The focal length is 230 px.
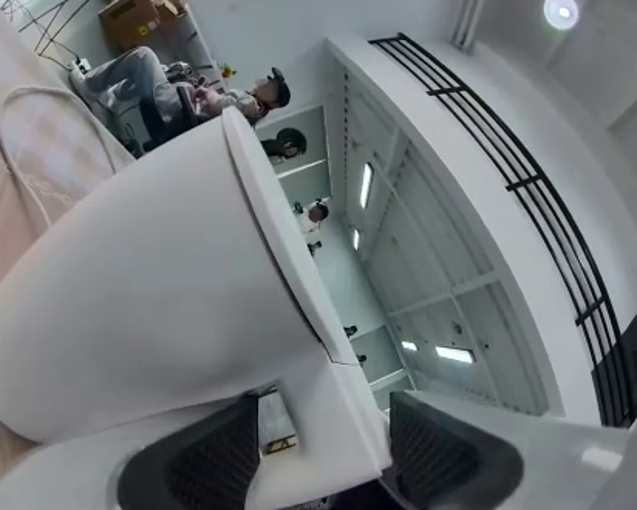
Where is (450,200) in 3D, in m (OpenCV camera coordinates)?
(1.477, -0.649, 2.409)

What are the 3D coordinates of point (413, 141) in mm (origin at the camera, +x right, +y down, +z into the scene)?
(972, -1207, 2243)

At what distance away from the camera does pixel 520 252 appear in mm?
1619

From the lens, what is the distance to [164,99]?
1.007m

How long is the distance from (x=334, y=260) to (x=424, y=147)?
10.398ft

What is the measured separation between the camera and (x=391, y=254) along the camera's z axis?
447.9 cm

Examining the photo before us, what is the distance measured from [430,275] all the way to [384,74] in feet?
9.336

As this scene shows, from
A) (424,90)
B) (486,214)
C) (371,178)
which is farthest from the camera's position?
(371,178)

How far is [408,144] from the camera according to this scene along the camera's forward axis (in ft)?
8.969

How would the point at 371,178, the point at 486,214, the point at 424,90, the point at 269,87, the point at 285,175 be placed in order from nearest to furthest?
the point at 269,87
the point at 486,214
the point at 424,90
the point at 371,178
the point at 285,175

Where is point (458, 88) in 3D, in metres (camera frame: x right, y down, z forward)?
(1.802, -2.262, 2.508)

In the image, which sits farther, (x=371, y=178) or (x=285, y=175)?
(x=285, y=175)

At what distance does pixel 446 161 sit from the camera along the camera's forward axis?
1.961m

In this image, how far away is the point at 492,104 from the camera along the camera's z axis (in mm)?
2479

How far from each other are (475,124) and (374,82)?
1270mm

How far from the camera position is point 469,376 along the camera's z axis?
3.032m

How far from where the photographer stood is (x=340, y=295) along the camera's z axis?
186.97 inches

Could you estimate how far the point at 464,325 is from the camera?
277.9 centimetres

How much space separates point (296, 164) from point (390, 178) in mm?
2673

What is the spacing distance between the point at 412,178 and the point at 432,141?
3.084 feet

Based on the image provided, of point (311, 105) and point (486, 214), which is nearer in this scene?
point (486, 214)

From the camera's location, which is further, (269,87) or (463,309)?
(463,309)

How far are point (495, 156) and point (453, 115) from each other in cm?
70.5
